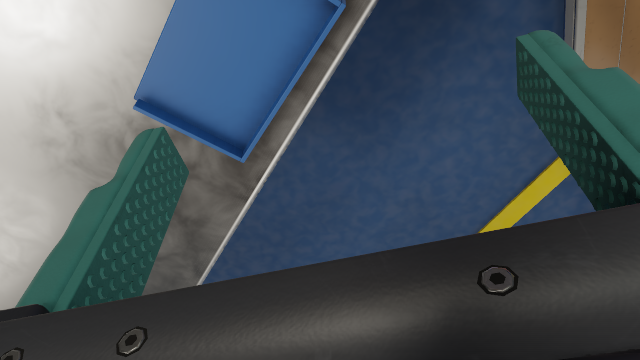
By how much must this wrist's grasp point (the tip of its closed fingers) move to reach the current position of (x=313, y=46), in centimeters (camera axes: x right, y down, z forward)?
(-1.1, -10.1, 28.3)

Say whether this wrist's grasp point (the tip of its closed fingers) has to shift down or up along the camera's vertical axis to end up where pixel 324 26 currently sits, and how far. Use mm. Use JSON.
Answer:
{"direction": "up", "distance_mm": 118}

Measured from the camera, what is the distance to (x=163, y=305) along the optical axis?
0.071m

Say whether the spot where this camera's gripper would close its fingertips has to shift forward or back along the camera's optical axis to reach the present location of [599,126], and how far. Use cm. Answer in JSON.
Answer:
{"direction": "back", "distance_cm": 5.6}

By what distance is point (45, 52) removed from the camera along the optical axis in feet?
1.525

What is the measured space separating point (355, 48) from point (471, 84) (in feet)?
1.203

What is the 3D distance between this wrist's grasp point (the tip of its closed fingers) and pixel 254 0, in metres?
0.313

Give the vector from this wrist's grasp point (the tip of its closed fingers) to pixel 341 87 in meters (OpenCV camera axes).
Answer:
(0.059, -0.255, 1.264)

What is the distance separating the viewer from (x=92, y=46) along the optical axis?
1.511 feet

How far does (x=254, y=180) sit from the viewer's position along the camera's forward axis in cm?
55.9

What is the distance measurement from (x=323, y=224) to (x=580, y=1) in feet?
3.473

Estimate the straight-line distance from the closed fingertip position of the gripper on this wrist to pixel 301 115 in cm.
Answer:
35.8

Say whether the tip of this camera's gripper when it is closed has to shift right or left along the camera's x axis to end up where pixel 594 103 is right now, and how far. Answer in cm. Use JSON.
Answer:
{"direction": "right", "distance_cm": 5.4}

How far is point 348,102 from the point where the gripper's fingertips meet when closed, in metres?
1.315

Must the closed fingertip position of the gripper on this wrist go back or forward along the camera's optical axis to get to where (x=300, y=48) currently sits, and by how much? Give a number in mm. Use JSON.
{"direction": "forward", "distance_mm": 300}

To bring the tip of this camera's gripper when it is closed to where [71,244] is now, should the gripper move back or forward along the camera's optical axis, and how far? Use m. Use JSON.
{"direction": "back", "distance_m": 0.038}

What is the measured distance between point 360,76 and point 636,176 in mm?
1347

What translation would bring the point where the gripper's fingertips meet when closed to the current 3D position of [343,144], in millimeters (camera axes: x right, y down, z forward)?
(72, -94, 1388)

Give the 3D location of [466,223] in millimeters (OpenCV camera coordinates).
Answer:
(541, 161, 1744)

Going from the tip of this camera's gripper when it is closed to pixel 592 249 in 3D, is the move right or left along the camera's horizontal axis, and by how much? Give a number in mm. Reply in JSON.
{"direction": "right", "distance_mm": 28}
